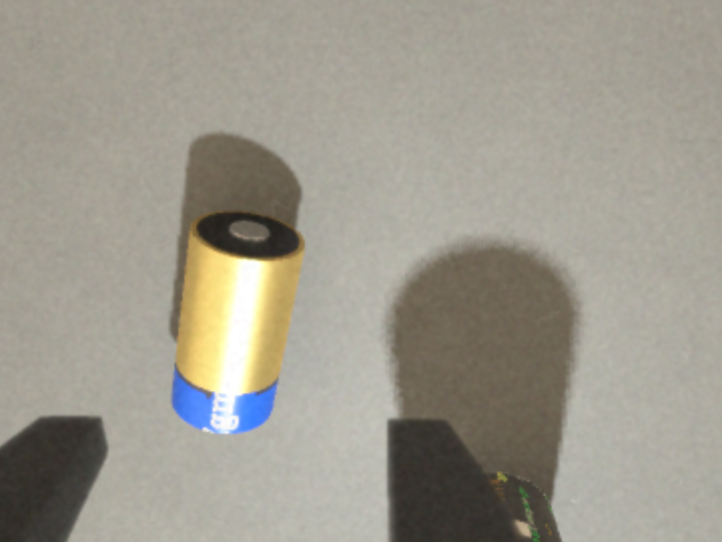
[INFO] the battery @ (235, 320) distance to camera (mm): 196
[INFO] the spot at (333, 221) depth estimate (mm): 218
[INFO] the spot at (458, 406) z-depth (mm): 249
